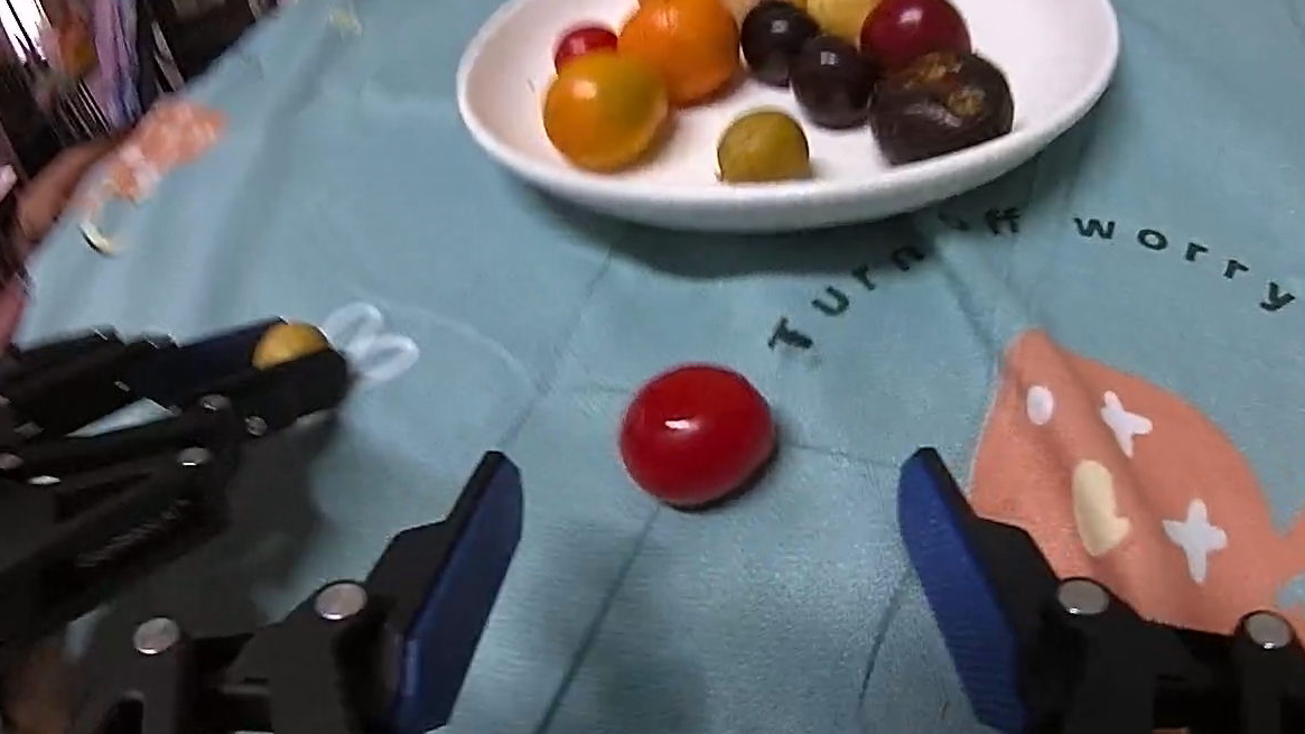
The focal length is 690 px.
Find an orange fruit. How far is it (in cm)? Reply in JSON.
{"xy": [681, 31], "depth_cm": 22.9}
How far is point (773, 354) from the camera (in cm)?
17.3
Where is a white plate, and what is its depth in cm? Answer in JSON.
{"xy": [1031, 6], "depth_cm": 24.8}
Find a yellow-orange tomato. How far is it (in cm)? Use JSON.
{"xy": [607, 102], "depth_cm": 21.1}
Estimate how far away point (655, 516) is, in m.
0.148
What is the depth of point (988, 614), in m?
0.073
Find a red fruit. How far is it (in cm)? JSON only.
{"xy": [700, 436], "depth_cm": 13.9}
